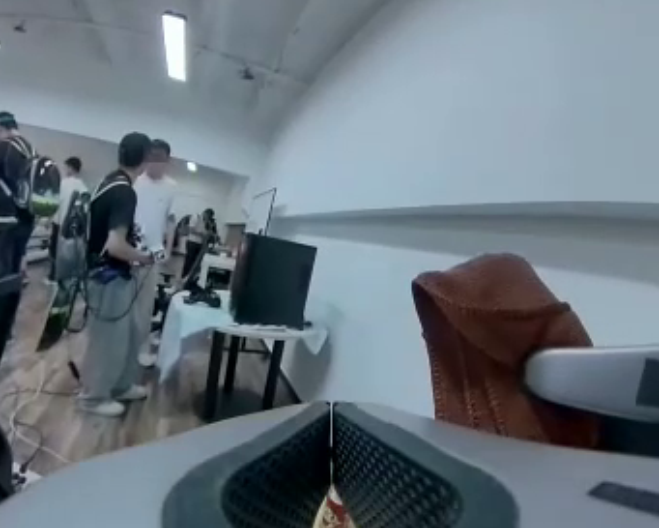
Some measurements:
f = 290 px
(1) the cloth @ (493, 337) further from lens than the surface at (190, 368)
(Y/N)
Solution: N.
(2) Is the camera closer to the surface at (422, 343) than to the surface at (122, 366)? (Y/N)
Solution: Y.
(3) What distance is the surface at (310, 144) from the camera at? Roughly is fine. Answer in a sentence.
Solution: The surface at (310, 144) has a depth from the camera of 2.7 metres.
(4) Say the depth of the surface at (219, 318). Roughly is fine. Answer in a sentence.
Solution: Judging by eye, the surface at (219, 318) is 1.5 metres from the camera.
